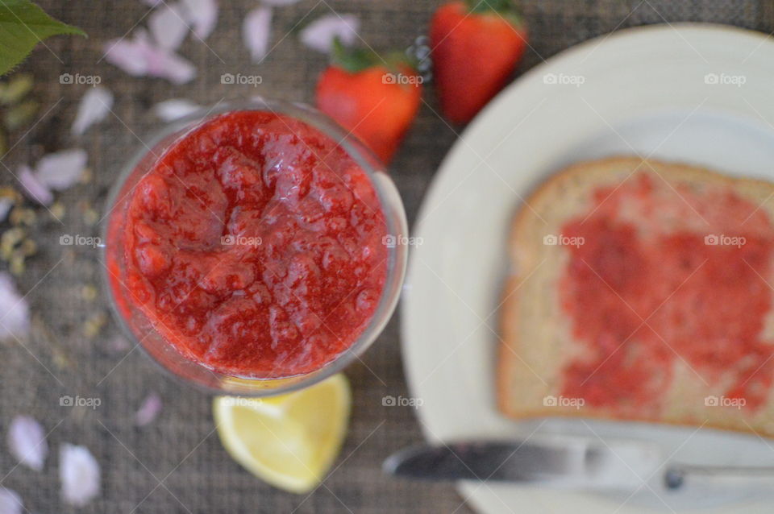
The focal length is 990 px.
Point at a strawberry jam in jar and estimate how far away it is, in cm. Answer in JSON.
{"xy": [255, 249], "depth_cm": 26.3}
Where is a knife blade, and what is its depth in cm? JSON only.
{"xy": [531, 462], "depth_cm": 32.7}
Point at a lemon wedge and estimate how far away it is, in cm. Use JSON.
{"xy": [287, 432], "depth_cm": 33.3}
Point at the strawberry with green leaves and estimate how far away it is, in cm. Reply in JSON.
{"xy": [371, 97], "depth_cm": 32.1}
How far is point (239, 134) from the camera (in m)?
0.271
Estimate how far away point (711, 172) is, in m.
0.334
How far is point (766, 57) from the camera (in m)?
0.319
